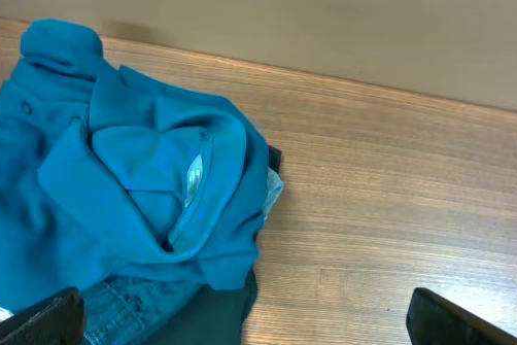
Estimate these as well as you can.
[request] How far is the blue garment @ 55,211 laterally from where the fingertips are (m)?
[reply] left by 0.164 m
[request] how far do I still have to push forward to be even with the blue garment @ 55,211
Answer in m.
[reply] 0.172 m
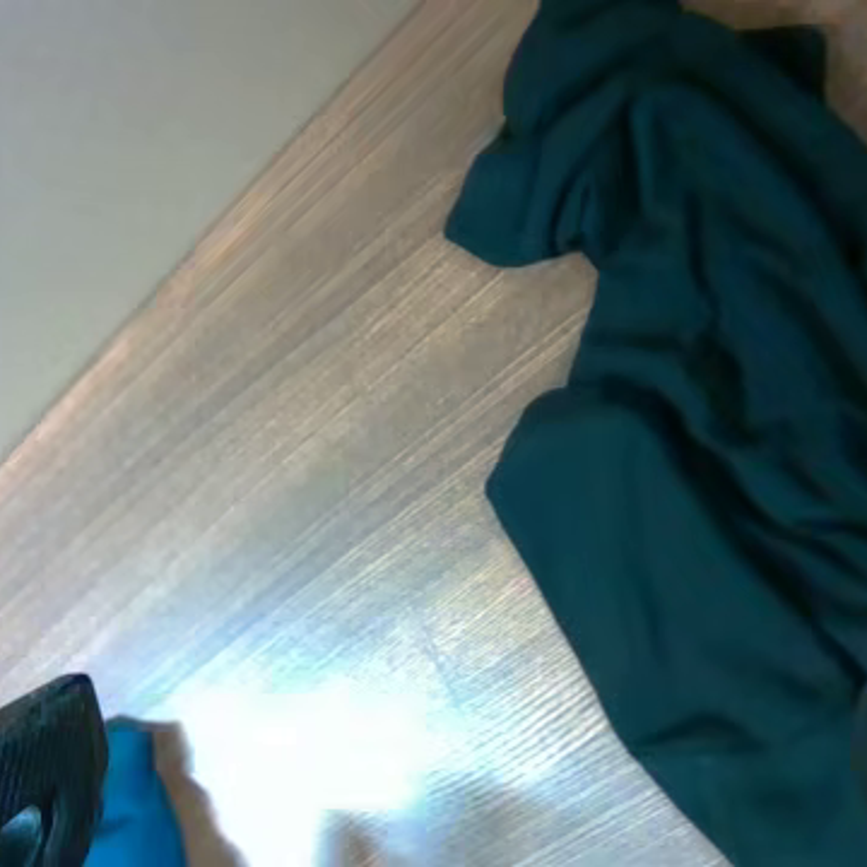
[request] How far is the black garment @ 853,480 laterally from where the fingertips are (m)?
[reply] right by 0.131 m
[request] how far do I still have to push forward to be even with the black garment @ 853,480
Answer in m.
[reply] 0.183 m
